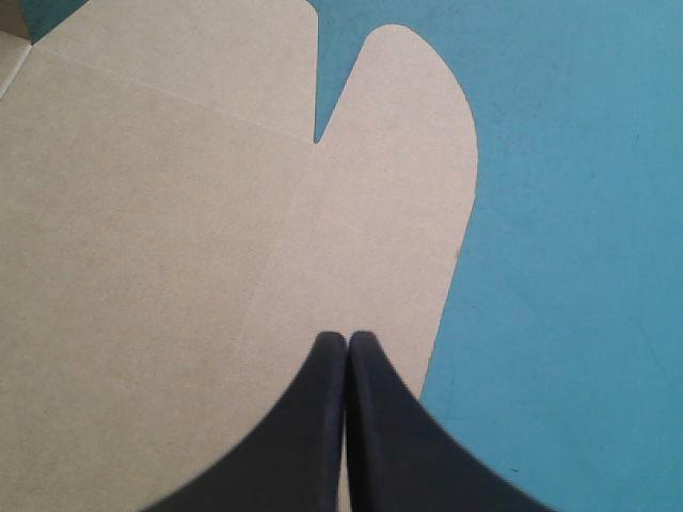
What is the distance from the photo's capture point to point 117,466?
0.835 ft

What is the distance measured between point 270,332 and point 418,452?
0.21 meters

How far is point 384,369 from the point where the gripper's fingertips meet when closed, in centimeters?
2.5

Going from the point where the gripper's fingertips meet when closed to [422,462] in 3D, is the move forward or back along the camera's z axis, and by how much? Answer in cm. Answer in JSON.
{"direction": "back", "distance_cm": 5.2}

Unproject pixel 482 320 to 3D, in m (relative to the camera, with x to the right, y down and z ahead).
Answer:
(0.078, 0.049, 0.290)

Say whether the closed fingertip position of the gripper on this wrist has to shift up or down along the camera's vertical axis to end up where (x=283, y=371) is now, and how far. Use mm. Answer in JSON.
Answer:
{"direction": "down", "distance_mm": 41}

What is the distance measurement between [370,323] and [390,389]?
0.19 metres

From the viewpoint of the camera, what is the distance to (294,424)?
0.08 m

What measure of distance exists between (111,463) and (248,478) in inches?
8.97

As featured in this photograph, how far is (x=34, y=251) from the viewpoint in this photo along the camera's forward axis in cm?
28.3

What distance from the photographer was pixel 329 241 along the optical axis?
29.7cm

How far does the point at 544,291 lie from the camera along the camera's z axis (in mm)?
298

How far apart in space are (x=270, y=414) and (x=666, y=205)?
0.32 metres

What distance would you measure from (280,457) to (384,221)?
237mm

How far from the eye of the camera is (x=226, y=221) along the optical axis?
0.30 metres

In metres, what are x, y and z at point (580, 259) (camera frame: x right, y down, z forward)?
(0.138, 0.016, 0.305)

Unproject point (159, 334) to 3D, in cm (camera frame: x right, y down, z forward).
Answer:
(-9.4, 5.4, 27.5)

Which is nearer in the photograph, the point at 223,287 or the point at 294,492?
the point at 294,492

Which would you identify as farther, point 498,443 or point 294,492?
point 498,443

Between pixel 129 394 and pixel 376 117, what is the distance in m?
0.21

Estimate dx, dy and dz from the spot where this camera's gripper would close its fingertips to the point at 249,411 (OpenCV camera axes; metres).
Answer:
(-0.047, 0.059, 0.145)

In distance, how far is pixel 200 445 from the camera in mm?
260

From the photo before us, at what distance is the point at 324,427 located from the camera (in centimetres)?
8.0

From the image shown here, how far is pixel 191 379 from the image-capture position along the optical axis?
26.9 cm

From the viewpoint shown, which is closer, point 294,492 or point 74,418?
point 294,492
